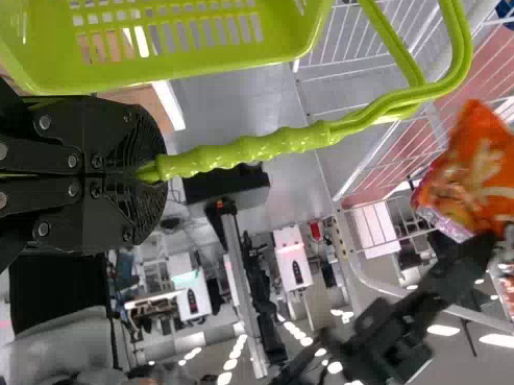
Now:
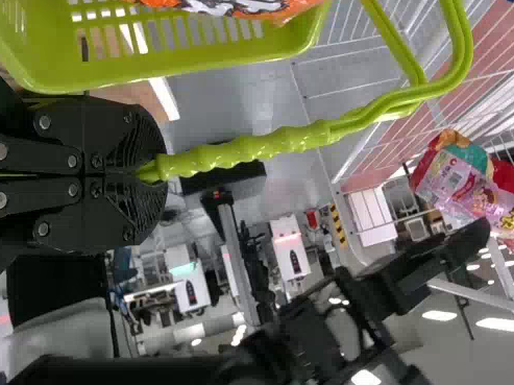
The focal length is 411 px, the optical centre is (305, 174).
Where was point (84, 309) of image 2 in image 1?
[85, 317]
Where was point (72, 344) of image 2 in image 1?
[72, 353]
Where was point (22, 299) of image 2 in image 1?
[22, 305]
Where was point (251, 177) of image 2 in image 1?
[255, 188]
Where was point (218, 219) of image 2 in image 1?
[221, 228]
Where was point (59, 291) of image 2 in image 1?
[61, 299]
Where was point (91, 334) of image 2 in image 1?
[91, 342]
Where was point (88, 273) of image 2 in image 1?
[90, 282]
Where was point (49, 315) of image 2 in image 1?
[50, 323]
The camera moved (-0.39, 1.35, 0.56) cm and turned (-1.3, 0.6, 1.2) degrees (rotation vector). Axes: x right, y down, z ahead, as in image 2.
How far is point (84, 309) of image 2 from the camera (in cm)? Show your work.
Match in image 1: (85, 317)
Lens distortion: small
With the camera's turn undone = (85, 317) rotated by (1.3, -0.6, -1.2) degrees = (84, 312)
Shift in y = 312 - 309 = 3 px, too small to triangulate
Depth by eye ≈ 143.7 cm
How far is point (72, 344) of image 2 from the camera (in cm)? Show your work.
Match in image 1: (72, 353)
Lens distortion: small
With the camera's turn undone = (72, 353) rotated by (1.3, -0.6, -1.2) degrees = (72, 348)
Shift in y = 348 - 344 = 4 px, too small to triangulate
Depth by eye ≈ 138.8 cm
